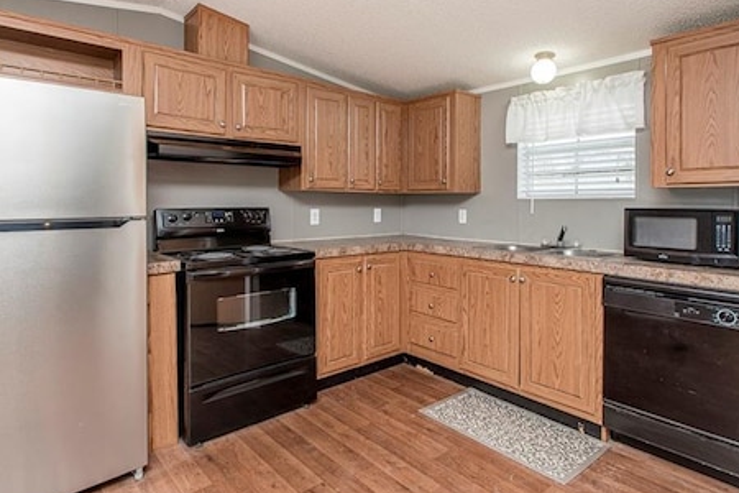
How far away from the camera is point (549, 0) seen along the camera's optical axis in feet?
7.13

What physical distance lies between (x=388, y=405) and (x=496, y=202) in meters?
1.71

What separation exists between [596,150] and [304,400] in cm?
248

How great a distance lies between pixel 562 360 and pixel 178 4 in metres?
3.08

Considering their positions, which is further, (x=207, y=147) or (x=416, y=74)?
(x=416, y=74)

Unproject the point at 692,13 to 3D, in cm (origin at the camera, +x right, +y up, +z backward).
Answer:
(164, 118, -221)

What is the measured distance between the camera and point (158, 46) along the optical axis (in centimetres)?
231

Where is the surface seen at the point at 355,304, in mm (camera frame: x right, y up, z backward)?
(-103, -399, -3174)

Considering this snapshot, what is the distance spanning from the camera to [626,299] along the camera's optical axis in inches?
91.4

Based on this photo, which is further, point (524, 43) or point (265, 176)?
point (265, 176)

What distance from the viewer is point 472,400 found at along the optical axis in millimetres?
2986

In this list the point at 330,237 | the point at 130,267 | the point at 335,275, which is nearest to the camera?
the point at 130,267

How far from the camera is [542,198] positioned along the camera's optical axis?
3227mm

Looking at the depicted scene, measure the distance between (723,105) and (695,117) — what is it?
12 centimetres

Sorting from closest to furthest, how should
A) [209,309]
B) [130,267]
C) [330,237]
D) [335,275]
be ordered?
[130,267], [209,309], [335,275], [330,237]

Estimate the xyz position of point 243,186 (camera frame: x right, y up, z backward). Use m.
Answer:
(-0.90, 0.44, -3.12)

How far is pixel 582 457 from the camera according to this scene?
2.36 meters

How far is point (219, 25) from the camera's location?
2604mm

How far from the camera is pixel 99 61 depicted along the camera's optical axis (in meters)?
2.42

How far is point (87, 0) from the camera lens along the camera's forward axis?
7.77ft

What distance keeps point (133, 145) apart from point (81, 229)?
43cm

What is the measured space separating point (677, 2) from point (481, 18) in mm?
922

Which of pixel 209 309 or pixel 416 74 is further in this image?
pixel 416 74
